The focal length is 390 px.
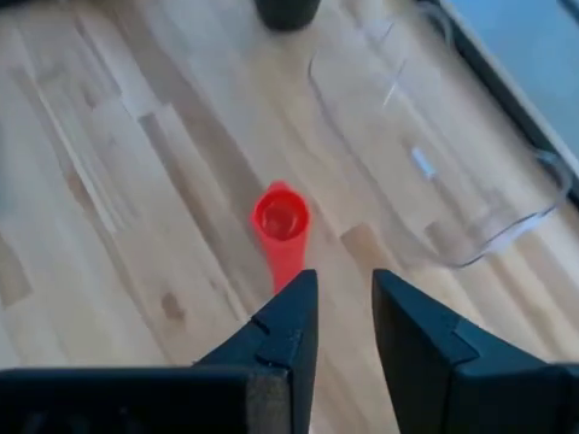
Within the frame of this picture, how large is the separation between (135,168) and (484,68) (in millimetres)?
464

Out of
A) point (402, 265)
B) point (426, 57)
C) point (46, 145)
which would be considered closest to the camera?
point (402, 265)

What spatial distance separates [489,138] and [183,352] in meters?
0.449

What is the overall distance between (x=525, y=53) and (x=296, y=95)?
4.990ft

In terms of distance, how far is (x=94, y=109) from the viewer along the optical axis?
1.603ft

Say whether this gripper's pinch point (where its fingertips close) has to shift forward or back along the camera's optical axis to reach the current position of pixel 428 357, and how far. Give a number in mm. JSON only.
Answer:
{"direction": "back", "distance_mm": 42}

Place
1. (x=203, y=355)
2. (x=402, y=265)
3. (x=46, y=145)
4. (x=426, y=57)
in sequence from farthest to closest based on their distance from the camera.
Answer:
1. (x=426, y=57)
2. (x=46, y=145)
3. (x=402, y=265)
4. (x=203, y=355)

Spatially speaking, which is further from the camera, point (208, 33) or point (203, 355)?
point (208, 33)

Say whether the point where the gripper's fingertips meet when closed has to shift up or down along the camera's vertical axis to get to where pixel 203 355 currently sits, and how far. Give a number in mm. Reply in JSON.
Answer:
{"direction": "down", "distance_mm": 128}

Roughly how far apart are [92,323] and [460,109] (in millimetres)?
508

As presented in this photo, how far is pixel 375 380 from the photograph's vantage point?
41.4cm

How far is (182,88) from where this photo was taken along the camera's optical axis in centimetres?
49.8

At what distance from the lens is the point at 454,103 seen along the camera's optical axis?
0.500 metres

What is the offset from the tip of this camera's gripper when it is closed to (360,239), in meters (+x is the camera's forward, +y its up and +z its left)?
(0.345, -0.007, -0.066)

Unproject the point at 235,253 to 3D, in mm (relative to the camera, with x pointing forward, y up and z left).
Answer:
(446, -42, 60)

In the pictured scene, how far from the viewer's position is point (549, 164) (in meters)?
0.474

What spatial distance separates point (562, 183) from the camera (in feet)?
1.538

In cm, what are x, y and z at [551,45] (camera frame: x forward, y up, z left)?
(156.3, 72.1, -110.0)

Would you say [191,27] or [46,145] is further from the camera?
[191,27]

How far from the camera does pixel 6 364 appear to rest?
1.355 feet

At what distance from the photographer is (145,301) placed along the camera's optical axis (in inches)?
16.98

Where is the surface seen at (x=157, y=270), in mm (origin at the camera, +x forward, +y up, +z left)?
(440, -60, 146)

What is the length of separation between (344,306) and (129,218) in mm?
263

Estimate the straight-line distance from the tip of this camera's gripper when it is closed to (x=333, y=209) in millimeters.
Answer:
356

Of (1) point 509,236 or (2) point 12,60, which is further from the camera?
(2) point 12,60

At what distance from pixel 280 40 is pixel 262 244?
276mm

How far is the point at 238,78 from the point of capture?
0.503 meters
